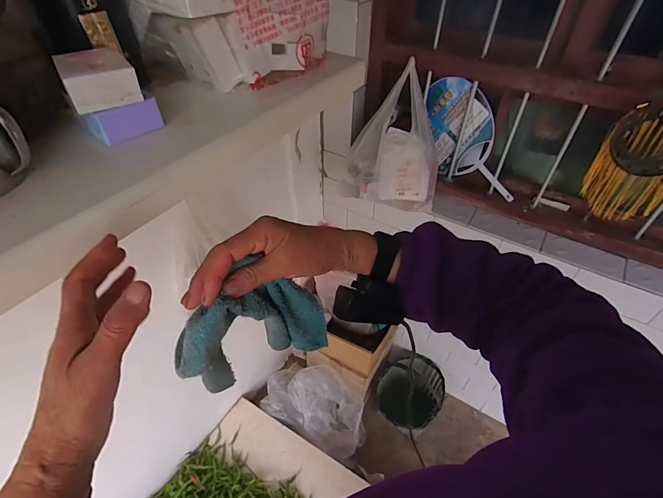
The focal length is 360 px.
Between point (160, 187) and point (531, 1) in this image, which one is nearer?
point (160, 187)

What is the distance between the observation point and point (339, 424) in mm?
1387

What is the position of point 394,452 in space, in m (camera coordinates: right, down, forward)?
(0.252, 0.807, 1.388)

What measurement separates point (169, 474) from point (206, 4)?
127.4 cm

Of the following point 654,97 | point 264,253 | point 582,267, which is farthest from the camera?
point 582,267

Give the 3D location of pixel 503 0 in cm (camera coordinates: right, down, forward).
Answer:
(38.9, -55.9, 81.1)

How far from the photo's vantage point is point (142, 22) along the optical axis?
0.486m

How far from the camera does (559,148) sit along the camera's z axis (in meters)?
0.912

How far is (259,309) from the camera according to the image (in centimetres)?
32.4

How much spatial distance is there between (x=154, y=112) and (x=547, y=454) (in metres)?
0.485

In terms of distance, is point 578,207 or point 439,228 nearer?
point 439,228

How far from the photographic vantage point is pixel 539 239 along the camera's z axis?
0.967 metres

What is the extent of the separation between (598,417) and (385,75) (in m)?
0.977

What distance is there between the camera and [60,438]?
0.227 m

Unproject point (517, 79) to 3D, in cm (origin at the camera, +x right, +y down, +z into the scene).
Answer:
(43.8, -39.9, 84.0)

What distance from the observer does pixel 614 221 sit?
0.900 metres

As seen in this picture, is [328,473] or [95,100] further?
[328,473]

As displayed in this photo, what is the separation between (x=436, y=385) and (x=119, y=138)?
4.582 feet

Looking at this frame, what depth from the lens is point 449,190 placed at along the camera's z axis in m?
1.114

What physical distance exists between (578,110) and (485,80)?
22.8 cm

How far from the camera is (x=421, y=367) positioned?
1.496 m

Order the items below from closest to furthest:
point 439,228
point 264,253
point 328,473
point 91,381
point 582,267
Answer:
1. point 91,381
2. point 264,253
3. point 439,228
4. point 582,267
5. point 328,473

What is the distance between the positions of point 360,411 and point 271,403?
330mm
